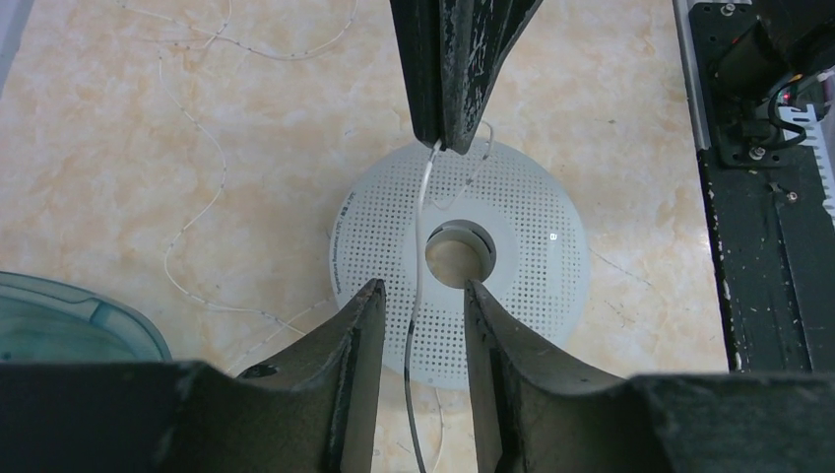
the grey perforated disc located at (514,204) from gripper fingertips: 21 centimetres
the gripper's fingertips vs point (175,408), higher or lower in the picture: higher
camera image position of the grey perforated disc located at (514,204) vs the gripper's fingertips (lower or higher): higher
